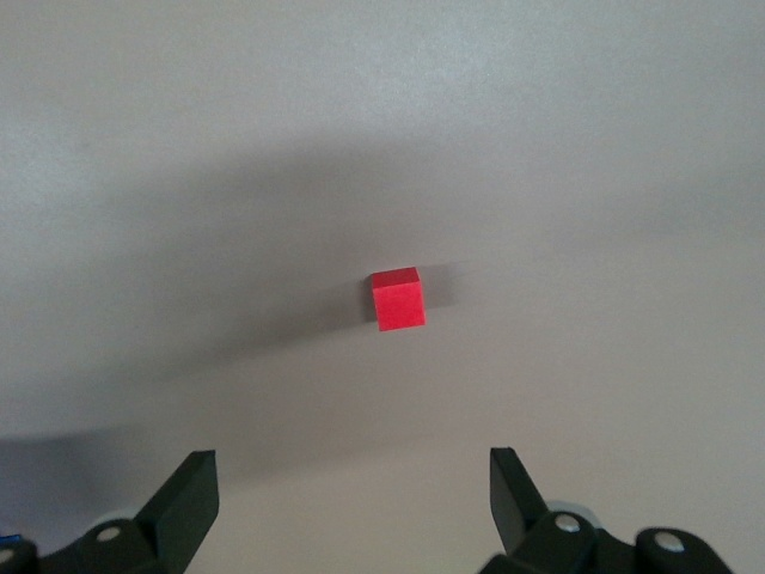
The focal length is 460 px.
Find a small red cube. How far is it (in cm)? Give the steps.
Pixel: (397, 289)
Edges: (394, 271), (403, 328)
Span in the image = sqrt((403 - 394)^2 + (328 - 271)^2) = 58 px
Actual span ≈ 4.4 cm
Depth = focal length * actual span / span in the image = 460 * 4.4 / 58 = 34.9 cm
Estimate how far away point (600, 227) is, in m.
0.357
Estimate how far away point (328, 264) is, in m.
0.359
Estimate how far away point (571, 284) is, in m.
0.372
